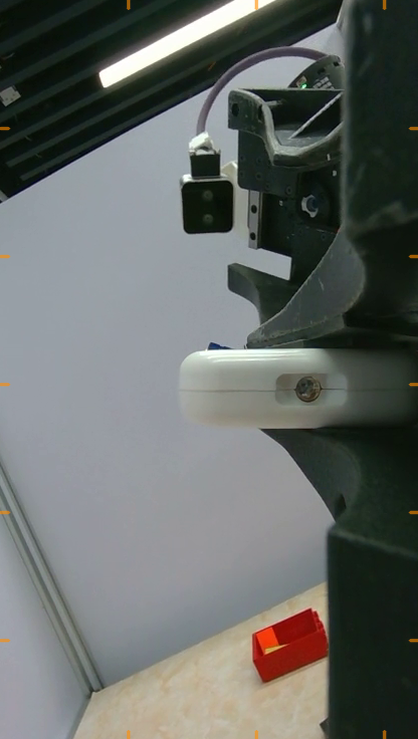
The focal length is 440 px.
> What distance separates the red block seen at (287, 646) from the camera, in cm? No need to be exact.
57
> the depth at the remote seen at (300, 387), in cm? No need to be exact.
9
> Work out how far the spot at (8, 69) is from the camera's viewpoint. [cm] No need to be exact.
210
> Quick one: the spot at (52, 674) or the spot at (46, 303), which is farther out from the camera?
spot at (46, 303)
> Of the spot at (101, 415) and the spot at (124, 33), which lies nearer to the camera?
spot at (101, 415)
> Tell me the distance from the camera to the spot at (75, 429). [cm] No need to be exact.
85
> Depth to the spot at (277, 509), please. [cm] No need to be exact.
81
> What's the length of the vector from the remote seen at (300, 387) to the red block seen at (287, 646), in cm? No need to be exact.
60
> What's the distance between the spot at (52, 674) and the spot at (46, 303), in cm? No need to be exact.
68
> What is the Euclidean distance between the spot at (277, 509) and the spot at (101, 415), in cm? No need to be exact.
38
